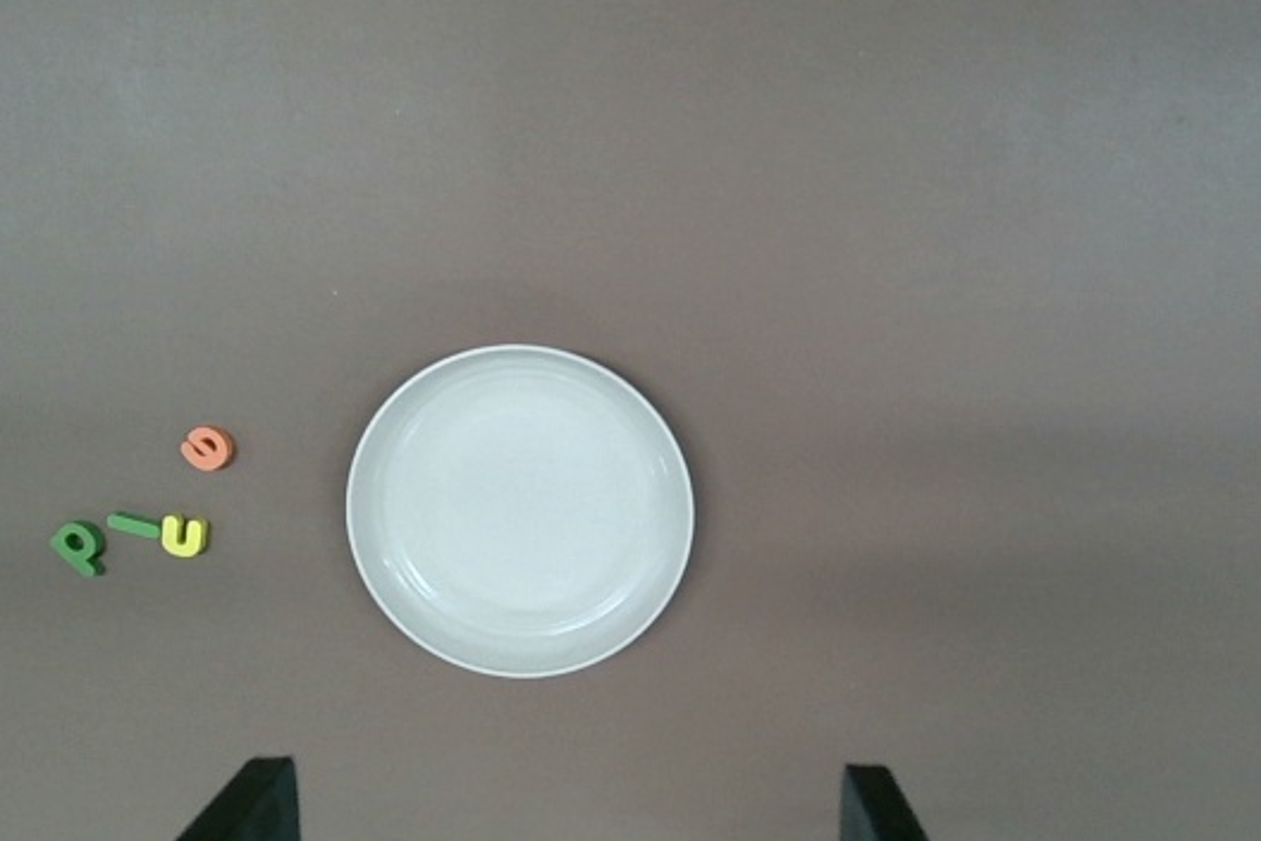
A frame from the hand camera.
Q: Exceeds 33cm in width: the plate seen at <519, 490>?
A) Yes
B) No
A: B
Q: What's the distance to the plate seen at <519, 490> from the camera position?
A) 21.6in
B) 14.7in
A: A
